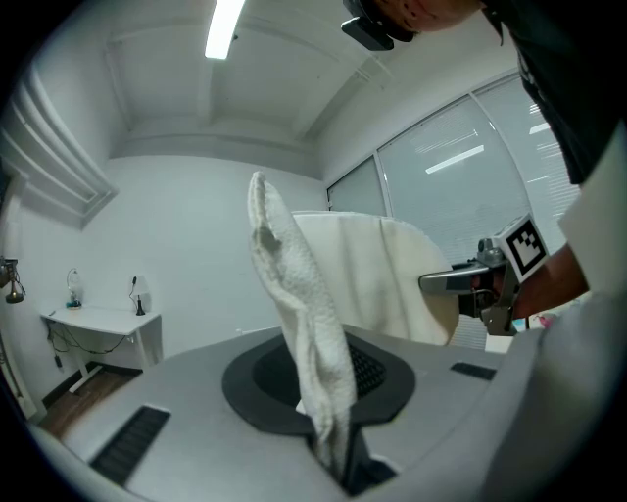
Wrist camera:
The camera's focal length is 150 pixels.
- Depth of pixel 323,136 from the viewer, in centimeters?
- 232.3 centimeters
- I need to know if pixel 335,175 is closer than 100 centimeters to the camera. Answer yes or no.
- no
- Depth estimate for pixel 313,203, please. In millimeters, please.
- 2143 millimeters
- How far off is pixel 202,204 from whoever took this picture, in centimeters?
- 141.1 centimeters
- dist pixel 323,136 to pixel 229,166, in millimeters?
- 1767 millimeters
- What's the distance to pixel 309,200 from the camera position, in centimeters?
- 211.4 centimeters
